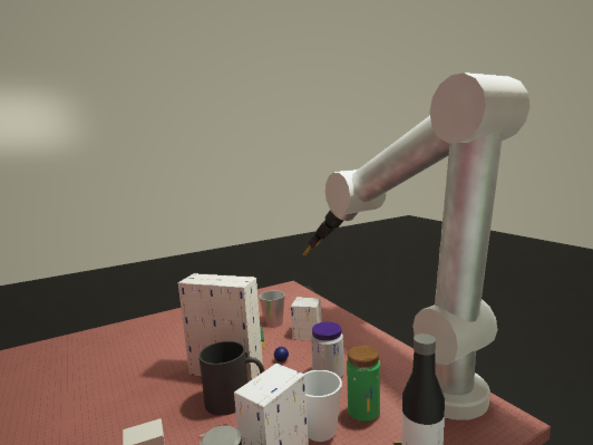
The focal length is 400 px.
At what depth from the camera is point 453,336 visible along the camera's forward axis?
0.671 meters

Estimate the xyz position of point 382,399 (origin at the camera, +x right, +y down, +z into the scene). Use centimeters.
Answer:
(17.3, 35.4, 77.6)

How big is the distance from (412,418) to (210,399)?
400 mm

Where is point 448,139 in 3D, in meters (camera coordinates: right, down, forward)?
(0.243, -0.131, 0.627)

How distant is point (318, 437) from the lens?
0.675 meters

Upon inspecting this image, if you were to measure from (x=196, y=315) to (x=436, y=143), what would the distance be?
60.0 centimetres

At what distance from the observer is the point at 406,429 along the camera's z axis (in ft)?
1.843

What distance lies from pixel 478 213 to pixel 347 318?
23.99 inches

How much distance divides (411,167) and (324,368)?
45.3 centimetres

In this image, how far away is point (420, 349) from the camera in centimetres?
53.7

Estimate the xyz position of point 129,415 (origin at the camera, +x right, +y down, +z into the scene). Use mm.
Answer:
(-325, 378, 784)

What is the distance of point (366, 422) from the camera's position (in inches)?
28.23

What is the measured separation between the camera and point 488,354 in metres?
2.380

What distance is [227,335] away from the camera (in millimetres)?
854

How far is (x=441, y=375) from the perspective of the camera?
28.66 inches

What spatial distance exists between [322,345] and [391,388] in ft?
0.555

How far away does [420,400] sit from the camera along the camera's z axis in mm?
539
